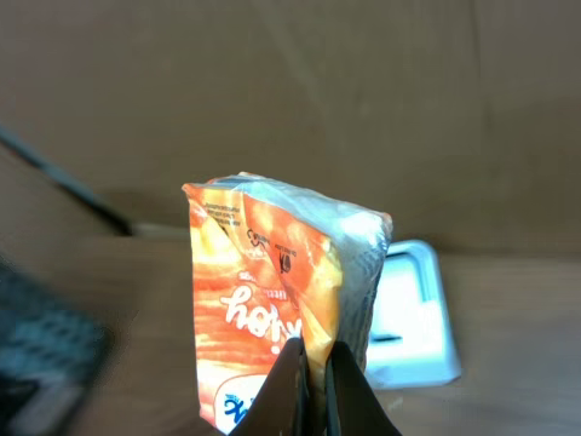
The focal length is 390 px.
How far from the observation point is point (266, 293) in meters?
0.108

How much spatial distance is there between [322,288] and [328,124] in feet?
0.995

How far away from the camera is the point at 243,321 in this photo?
0.113 m

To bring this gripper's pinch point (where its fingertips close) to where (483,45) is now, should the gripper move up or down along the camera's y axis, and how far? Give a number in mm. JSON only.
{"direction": "up", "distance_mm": 150}

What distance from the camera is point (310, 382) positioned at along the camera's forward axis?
3.32 inches

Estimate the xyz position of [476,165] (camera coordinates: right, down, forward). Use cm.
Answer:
(16.7, -4.7, 33.9)

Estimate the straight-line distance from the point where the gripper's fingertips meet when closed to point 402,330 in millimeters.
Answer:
290

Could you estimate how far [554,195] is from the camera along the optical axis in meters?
0.332

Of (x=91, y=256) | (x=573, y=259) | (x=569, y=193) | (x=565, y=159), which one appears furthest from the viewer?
(x=91, y=256)

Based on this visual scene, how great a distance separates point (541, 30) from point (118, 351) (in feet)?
2.180

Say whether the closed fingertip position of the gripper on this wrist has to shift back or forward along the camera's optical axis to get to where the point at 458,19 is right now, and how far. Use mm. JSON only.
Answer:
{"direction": "forward", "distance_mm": 150}

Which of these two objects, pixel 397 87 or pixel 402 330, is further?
pixel 402 330

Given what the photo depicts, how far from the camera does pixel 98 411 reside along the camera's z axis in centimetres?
57.2

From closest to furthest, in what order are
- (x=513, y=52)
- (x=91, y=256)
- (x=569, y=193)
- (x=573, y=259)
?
(x=513, y=52) < (x=569, y=193) < (x=573, y=259) < (x=91, y=256)

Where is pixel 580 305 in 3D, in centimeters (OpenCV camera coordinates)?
(28.1, 8.5, 35.6)

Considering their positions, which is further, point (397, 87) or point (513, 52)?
point (397, 87)

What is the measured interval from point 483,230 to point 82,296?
71.2 cm

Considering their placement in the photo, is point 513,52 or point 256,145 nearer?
point 513,52

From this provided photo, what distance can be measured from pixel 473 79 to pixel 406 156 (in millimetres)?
103

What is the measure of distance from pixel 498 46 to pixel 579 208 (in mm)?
183

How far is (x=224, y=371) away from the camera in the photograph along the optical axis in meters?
0.116

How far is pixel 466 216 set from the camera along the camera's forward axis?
40.2 cm

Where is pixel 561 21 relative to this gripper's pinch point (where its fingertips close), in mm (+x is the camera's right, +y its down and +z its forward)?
(155, -153, 126)

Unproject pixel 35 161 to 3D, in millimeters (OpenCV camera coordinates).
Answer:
(-513, -114, 832)

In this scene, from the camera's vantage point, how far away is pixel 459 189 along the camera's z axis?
0.374 m

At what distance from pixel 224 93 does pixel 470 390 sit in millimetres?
373

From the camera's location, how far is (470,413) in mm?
350
